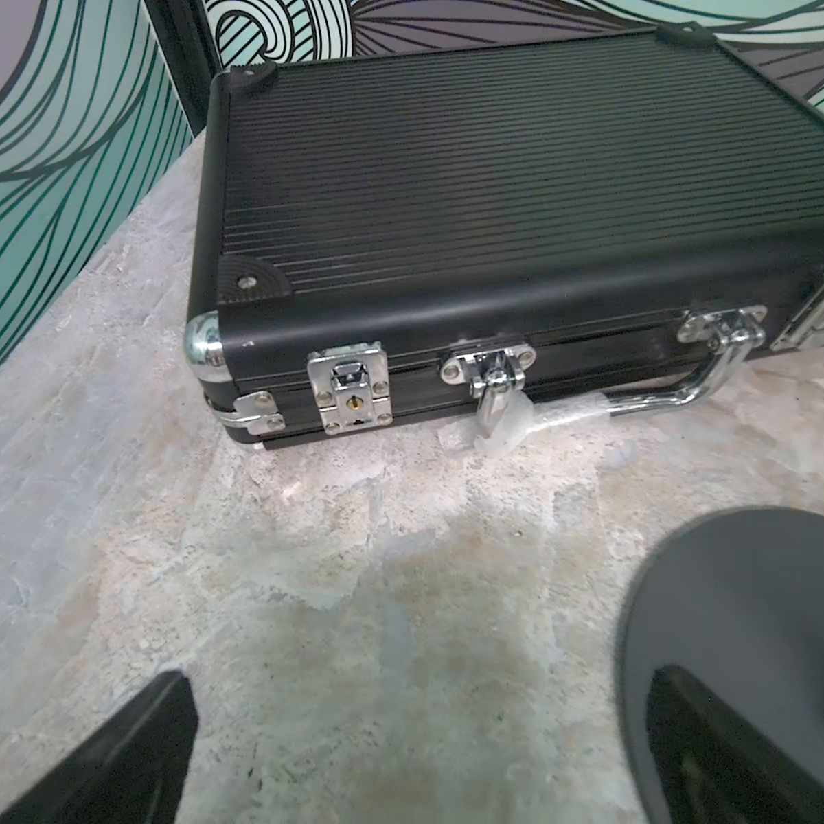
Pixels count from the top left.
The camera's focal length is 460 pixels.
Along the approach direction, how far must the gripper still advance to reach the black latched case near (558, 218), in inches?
5.3 in
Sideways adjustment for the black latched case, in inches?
right: 2.2 in
